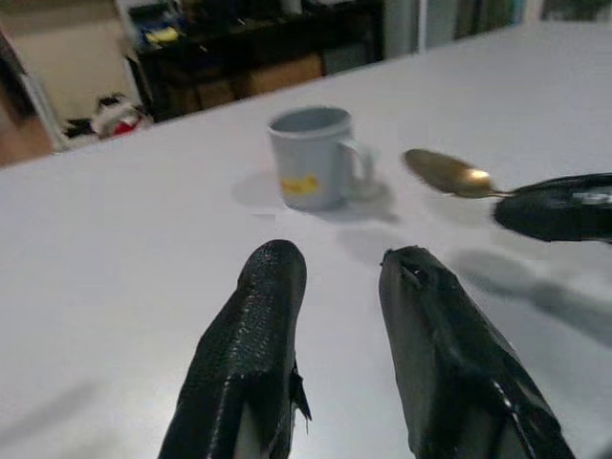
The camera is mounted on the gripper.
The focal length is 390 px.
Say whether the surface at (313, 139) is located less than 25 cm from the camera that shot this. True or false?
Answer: false
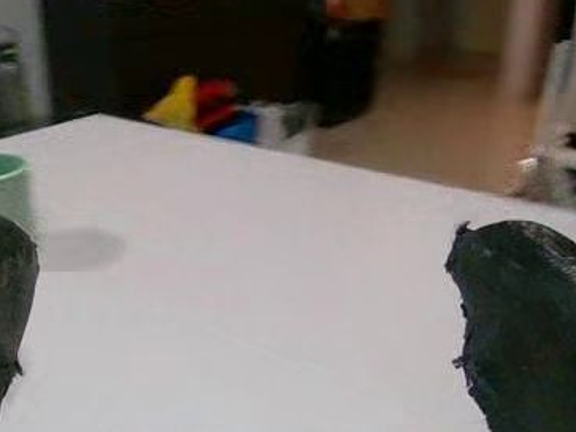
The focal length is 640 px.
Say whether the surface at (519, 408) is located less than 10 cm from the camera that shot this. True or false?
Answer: true
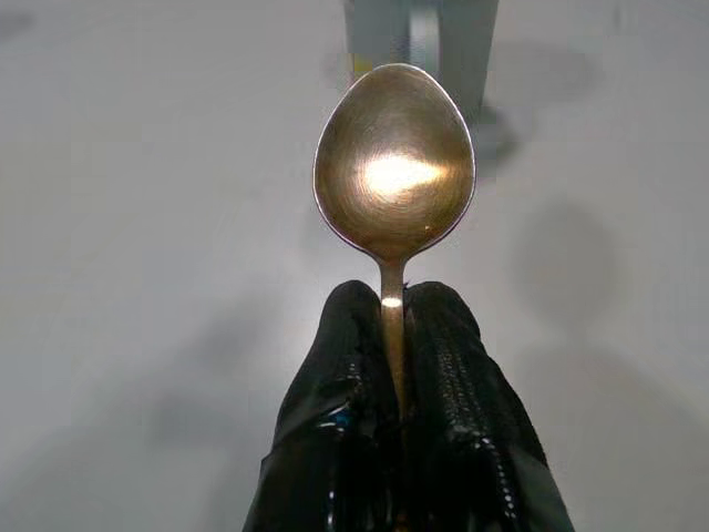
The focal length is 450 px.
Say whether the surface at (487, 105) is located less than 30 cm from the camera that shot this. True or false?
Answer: true
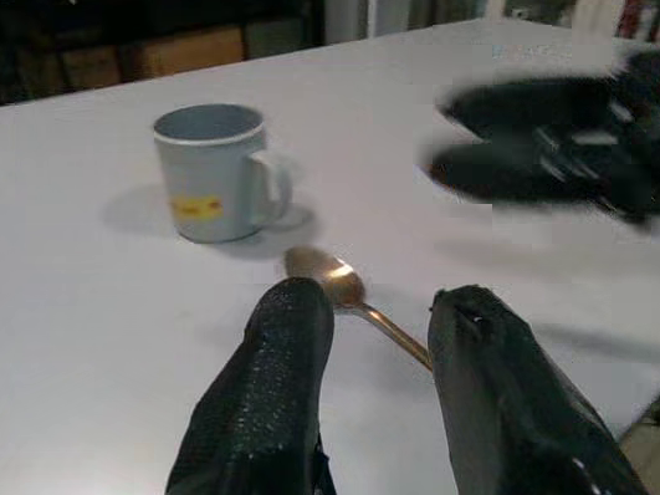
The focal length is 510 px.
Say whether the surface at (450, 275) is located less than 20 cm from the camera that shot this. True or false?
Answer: false
